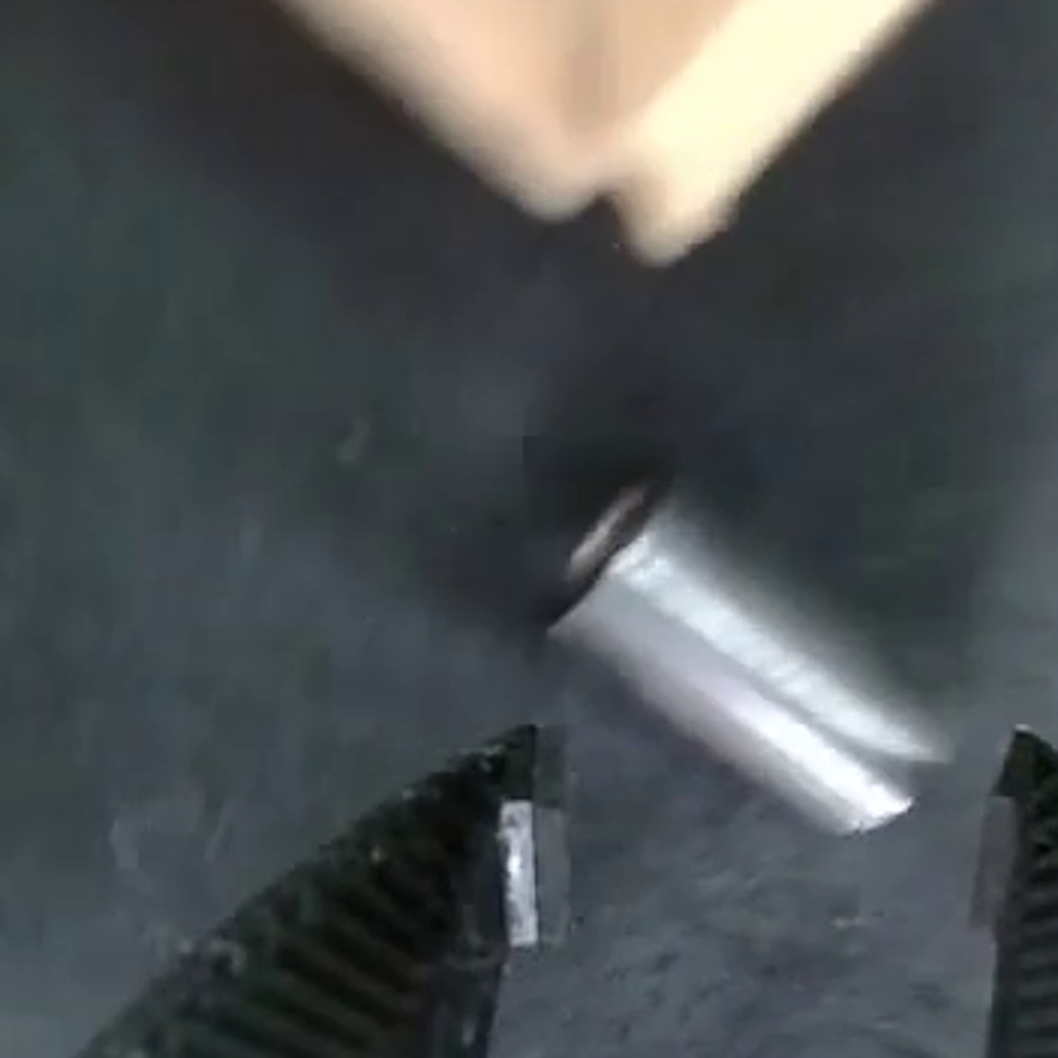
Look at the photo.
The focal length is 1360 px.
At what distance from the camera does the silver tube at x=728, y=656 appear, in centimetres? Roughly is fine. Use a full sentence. The distance between the lens and the silver tube at x=728, y=656 is 13 centimetres.
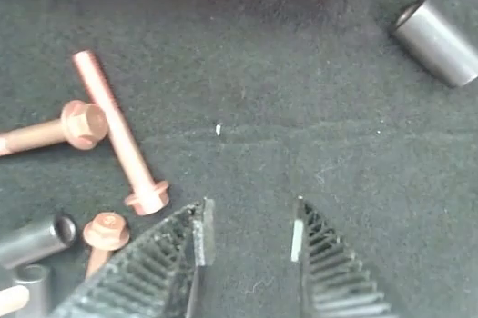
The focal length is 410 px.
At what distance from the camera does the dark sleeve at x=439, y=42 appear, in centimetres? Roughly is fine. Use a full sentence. The distance between the lens and the dark sleeve at x=439, y=42 is 16 centimetres.
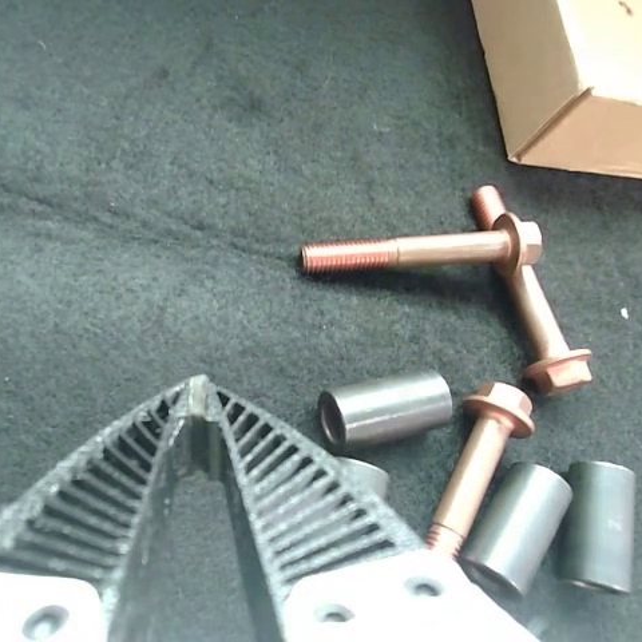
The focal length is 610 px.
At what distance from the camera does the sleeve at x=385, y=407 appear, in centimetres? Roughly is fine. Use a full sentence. The distance between the lens and the sleeve at x=385, y=407 is 16 centimetres.
